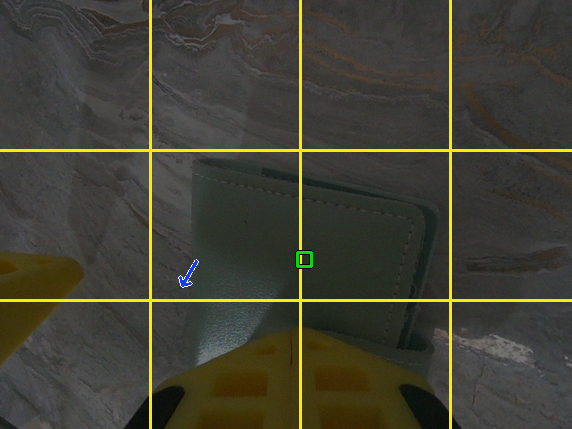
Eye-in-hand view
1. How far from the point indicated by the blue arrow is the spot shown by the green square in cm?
7.4
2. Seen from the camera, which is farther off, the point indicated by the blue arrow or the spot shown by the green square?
point indicated by the blue arrow
